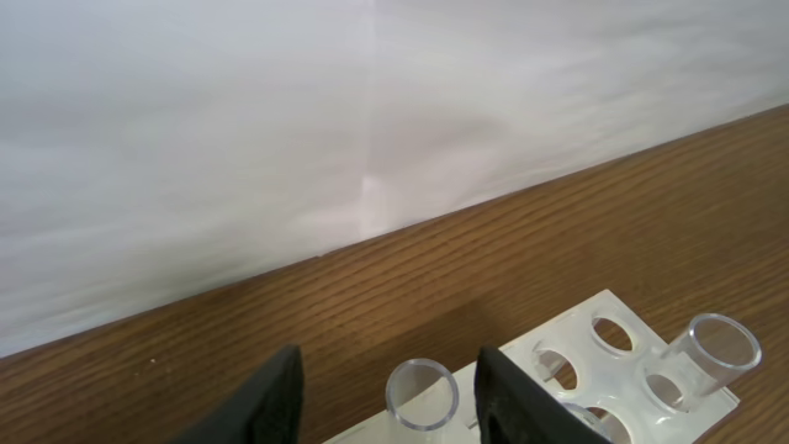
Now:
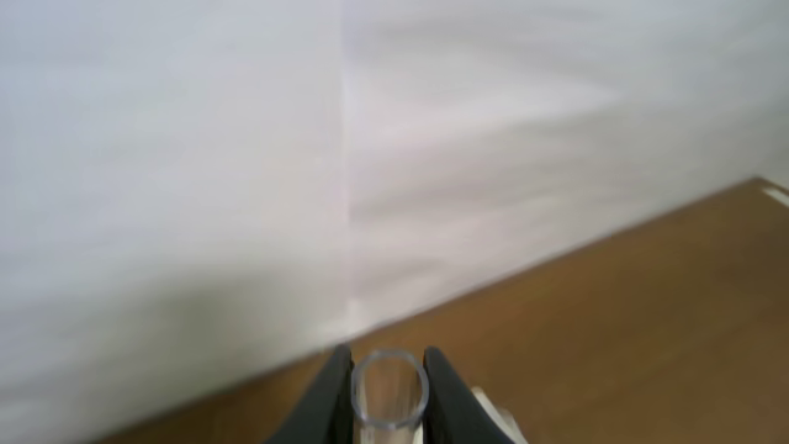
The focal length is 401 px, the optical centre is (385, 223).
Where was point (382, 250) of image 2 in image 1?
[414, 95]
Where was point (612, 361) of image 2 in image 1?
[740, 283]
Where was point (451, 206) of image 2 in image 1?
[524, 28]
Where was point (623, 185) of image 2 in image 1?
[739, 52]
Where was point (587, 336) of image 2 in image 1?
[696, 250]
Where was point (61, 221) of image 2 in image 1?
out of view
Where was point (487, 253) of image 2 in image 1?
[555, 133]
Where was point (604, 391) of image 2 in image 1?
[739, 322]
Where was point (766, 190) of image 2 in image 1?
out of view
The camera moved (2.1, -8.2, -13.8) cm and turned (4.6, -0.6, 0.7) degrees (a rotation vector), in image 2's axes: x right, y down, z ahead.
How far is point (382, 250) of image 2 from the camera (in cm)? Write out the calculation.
In image 1: (414, 95)
Lens distortion: small
Corrected for the turn = (414, 95) rotated by (-4.6, 0.6, -0.7) degrees = (416, 129)
Shift in y = 129 - 250 = -121 px
Pixels from centre = 129 - 223 = -94 px
Depth = (focal length × move down - pixels from centre × move ahead) / shift = (401 × (-8.2) - (-94) × (-13.8)) / (-121) = (-3288.2 - 1297.2) / (-121) = -4585.4 / (-121) = 37.9 cm
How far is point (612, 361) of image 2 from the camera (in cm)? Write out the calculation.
In image 1: (740, 283)
Lens distortion: small
Corrected for the turn = (740, 283) rotated by (-4.6, 0.6, -0.7) degrees = (754, 313)
Shift in x = 754 - 612 = 142 px
Pixels from centre = 754 - 385 = 369 px
Depth = (focal length × move right - pixels from centre × move ahead) / shift = (401 × 2.1 - 369 × (-13.8)) / 142 = (842.1 - (-5092.2)) / 142 = 5934.3 / 142 = 41.8 cm
